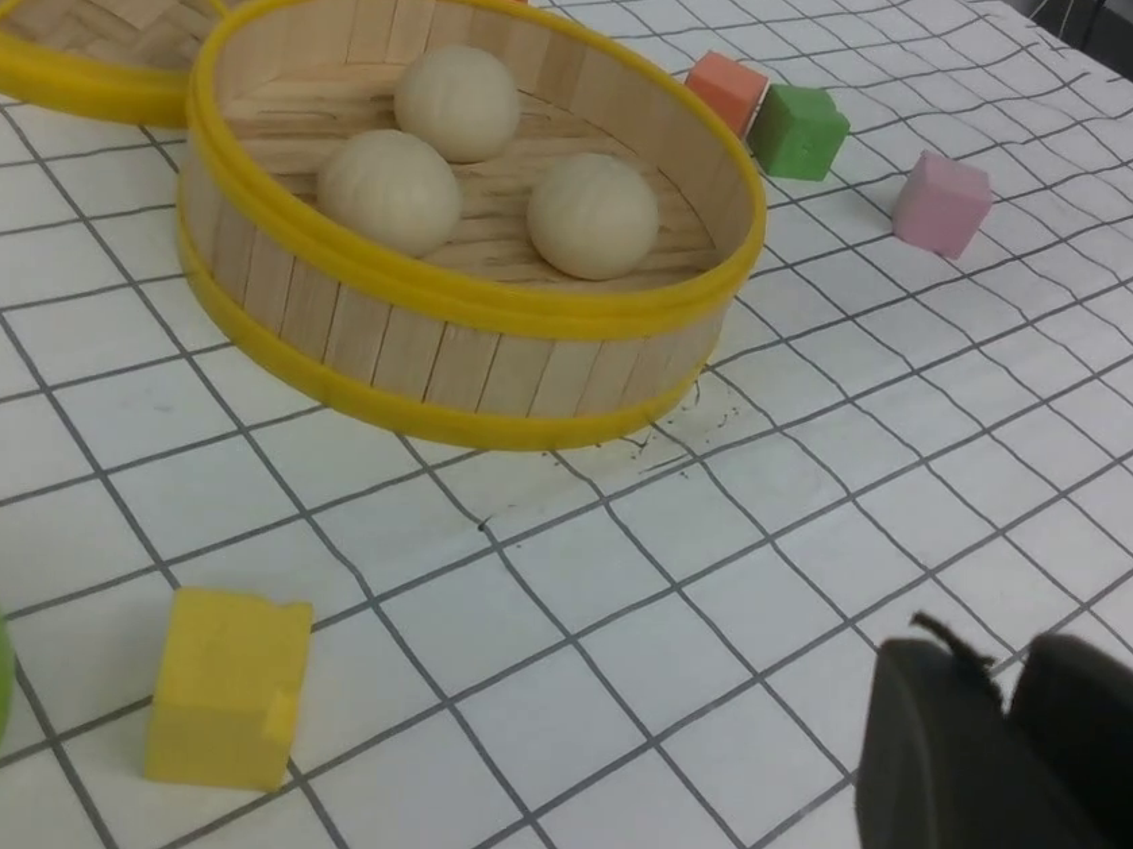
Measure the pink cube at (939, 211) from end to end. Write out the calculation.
Physical size ~ 4.6 cm
Edges: (924, 248), (961, 162)
Size in the image = sqrt((961 - 924)**2 + (248 - 162)**2) = 94 px
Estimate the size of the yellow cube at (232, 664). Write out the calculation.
Physical size ~ 4.8 cm
Edges: (212, 785), (244, 594)
Size in the image = sqrt((244 - 212)**2 + (785 - 594)**2) = 194 px
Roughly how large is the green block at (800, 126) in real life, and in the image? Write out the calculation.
Physical size ~ 5.0 cm
Edges: (775, 176), (819, 89)
Size in the image = sqrt((819 - 775)**2 + (176 - 89)**2) = 97 px
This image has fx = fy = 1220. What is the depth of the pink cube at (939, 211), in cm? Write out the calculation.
Distance from the camera = focal length * physical size / size in the image = 1220 * 4.6 / 94 = 59.7 cm
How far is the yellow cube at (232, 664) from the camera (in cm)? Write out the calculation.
Distance from the camera = focal length * physical size / size in the image = 1220 * 4.8 / 194 = 30.2 cm
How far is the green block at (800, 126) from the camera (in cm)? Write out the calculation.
Distance from the camera = focal length * physical size / size in the image = 1220 * 5.0 / 97 = 62.9 cm
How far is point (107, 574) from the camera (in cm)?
34.6
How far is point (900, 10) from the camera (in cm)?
90.3
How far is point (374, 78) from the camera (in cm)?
53.4
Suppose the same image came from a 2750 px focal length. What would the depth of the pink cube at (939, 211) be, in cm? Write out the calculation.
Distance from the camera = focal length * physical size / size in the image = 2750 * 4.6 / 94 = 134.6 cm
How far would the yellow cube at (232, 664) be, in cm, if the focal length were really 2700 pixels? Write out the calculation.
Distance from the camera = focal length * physical size / size in the image = 2700 * 4.8 / 194 = 66.8 cm
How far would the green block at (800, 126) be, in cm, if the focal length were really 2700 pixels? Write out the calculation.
Distance from the camera = focal length * physical size / size in the image = 2700 * 5.0 / 97 = 139.2 cm
